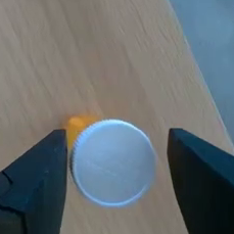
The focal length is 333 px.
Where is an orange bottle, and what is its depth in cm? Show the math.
Pixel: (109, 160)
Edges: (111, 119), (111, 207)
Apparent size = 207 - 119 = 88 px
Real size ≈ 2.6 cm
Distance from the camera = focal length × real size / apparent size = 333 × 2.6 / 88 = 9.8 cm
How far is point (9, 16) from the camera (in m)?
0.154
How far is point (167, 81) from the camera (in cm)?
16.7
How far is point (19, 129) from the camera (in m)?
0.154
